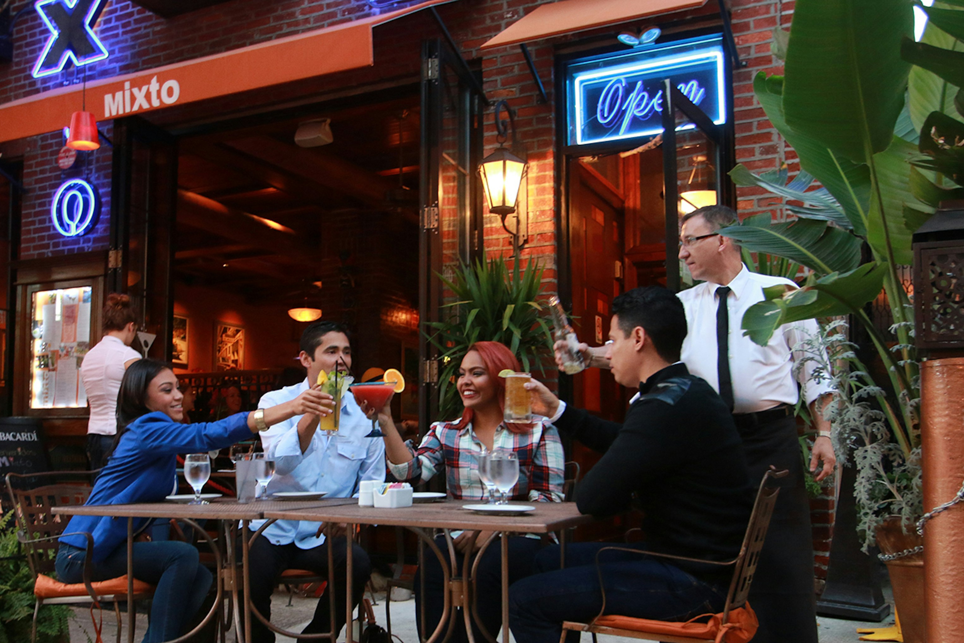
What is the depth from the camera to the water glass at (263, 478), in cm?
340.2
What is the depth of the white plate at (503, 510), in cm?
263.7
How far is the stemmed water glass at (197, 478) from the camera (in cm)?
323.8
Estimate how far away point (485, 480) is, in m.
2.711
